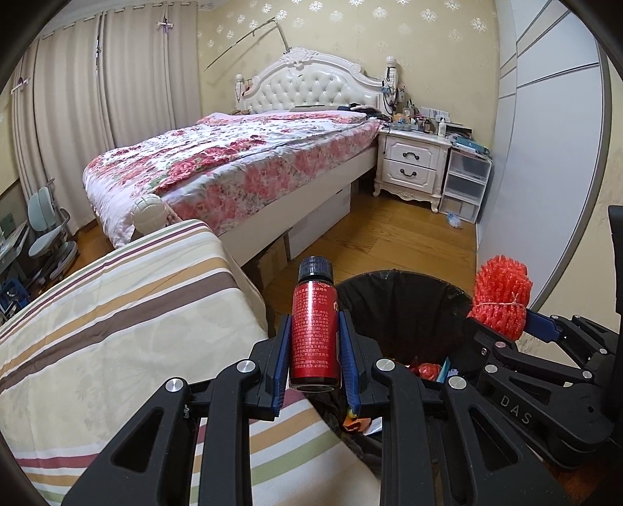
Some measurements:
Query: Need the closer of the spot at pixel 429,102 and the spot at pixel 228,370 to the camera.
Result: spot at pixel 228,370
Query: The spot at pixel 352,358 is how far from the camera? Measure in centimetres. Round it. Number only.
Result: 8
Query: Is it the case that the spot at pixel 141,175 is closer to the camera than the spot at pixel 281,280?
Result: Yes
